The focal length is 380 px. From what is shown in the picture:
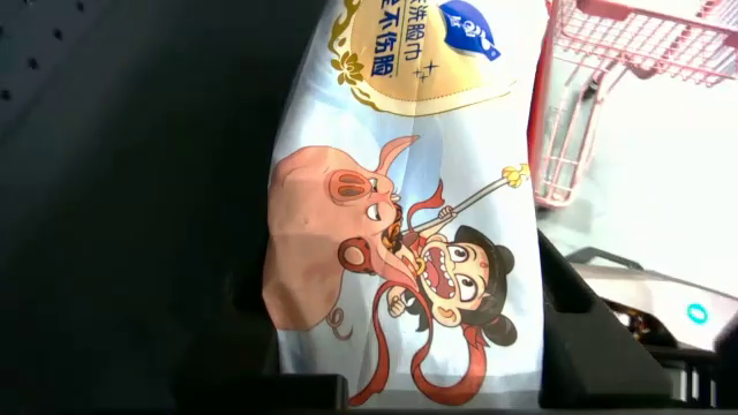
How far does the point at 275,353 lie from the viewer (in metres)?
0.093

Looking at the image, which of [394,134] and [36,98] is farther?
[36,98]

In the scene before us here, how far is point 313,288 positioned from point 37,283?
0.635 ft

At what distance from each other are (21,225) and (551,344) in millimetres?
266

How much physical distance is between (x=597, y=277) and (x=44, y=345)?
1.027 m

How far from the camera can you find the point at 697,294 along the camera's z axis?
0.871 meters

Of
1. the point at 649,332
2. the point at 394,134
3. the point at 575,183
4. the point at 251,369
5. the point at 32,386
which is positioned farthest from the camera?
the point at 575,183

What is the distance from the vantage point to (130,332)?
0.197m

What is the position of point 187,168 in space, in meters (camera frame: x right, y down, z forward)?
(-0.111, -0.028, 0.234)

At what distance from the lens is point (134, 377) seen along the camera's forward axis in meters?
0.189

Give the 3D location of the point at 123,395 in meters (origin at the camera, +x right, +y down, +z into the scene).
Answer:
(-0.119, 0.089, 0.186)

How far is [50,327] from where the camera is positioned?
0.640 ft

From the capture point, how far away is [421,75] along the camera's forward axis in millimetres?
114

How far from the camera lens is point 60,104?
0.235 metres

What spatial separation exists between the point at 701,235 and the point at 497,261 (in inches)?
60.82

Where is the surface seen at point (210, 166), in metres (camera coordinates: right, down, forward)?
(-0.097, -0.030, 0.236)

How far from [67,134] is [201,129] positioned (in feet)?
0.251

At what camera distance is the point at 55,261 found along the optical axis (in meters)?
0.207

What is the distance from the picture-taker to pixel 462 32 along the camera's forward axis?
4.46 inches

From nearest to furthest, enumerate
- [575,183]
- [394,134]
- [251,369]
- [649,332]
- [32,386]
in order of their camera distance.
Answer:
1. [251,369]
2. [394,134]
3. [32,386]
4. [649,332]
5. [575,183]

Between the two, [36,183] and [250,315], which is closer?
[250,315]

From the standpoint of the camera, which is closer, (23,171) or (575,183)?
(23,171)

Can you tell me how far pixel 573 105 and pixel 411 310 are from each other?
1.520m
